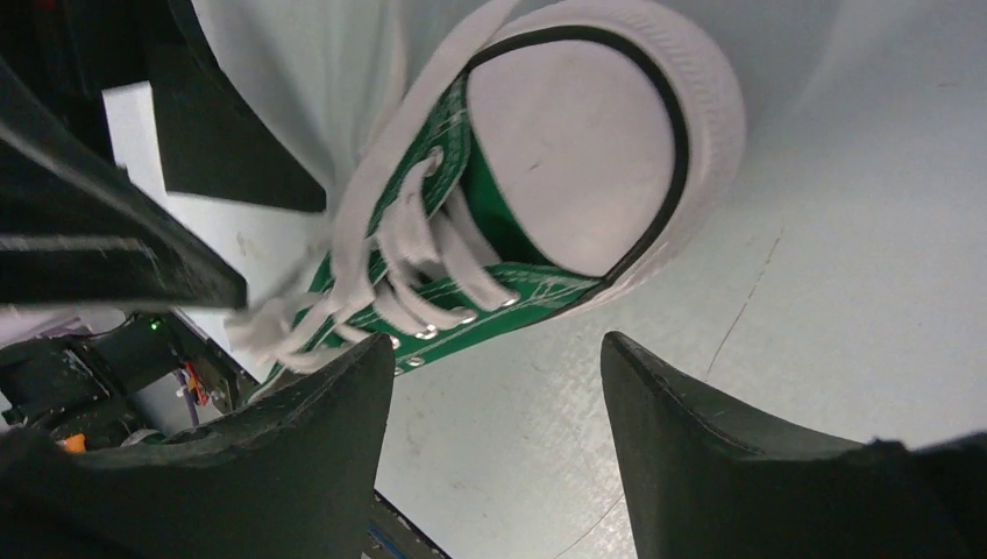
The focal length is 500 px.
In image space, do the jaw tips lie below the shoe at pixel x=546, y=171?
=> Yes.
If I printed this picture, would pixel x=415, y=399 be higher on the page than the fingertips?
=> No.
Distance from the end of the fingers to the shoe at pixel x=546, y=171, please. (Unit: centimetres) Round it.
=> That's about 5 centimetres.
